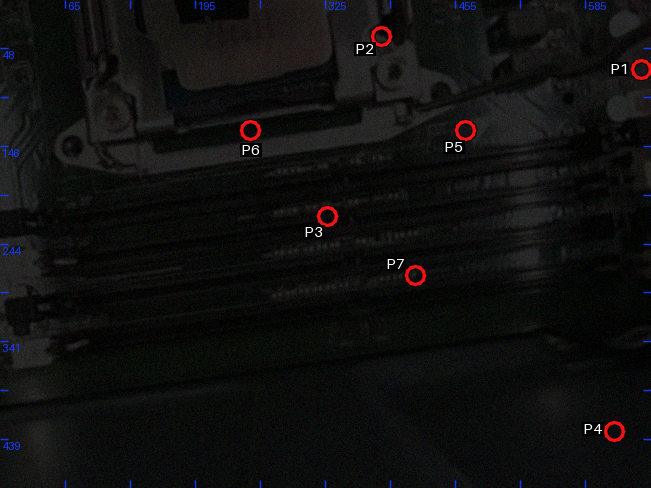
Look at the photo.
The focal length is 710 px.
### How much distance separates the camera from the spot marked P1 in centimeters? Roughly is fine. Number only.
19

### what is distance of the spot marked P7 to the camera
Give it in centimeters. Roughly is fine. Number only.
18

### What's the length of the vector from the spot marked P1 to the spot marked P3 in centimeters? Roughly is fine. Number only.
9

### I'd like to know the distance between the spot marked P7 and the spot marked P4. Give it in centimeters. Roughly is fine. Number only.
8

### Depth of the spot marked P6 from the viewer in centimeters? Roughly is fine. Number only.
18

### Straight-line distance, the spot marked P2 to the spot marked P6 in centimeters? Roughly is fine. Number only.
4

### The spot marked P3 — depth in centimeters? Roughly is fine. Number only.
18

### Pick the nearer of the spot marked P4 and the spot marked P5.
spot marked P4

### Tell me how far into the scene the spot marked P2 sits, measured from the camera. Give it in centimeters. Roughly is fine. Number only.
18

